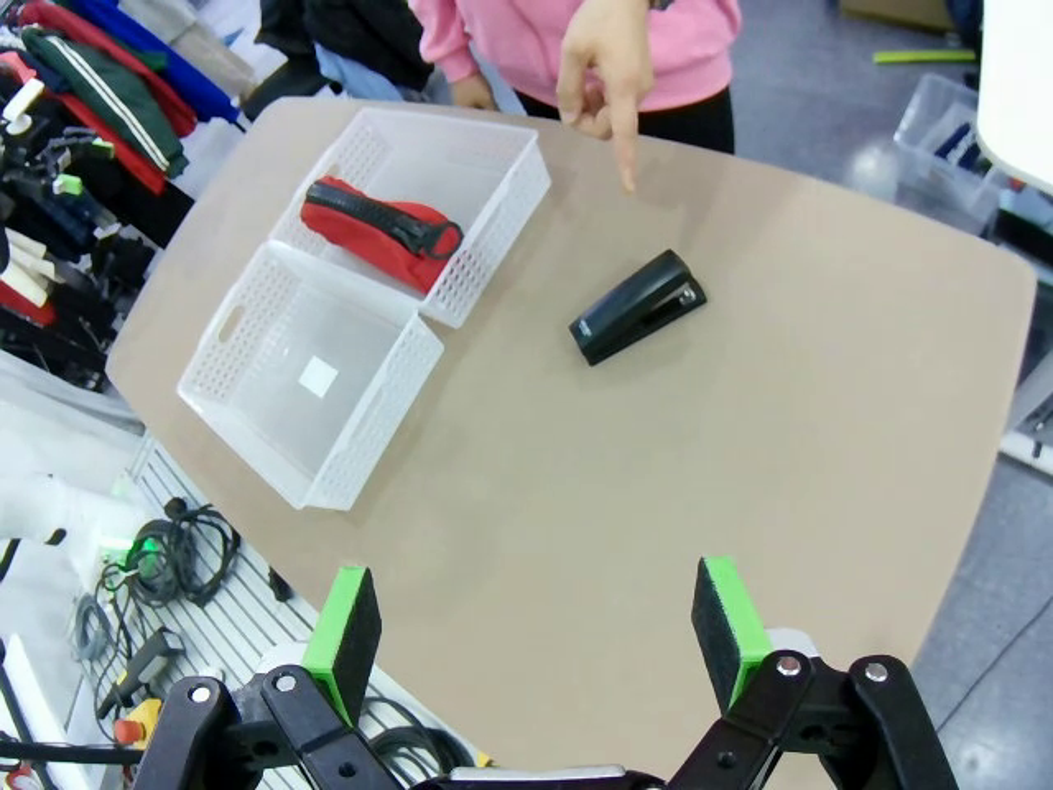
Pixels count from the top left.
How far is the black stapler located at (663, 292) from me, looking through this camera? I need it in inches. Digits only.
18.5

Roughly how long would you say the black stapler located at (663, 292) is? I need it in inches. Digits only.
4.4

